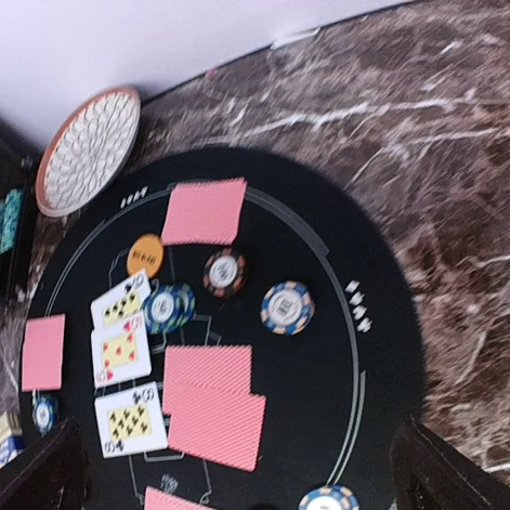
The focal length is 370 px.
Question: How far ahead of the fingertips is the red-backed card seen at (216,422), measured along the gripper's pointing direction? Tell me briefly.
Answer: 0.15 metres ahead.

Question: Estimate the left/right move needed to align the gripper with the red-backed card seen at (216,422). Tell me briefly.
Answer: Something like 0.02 metres to the left.

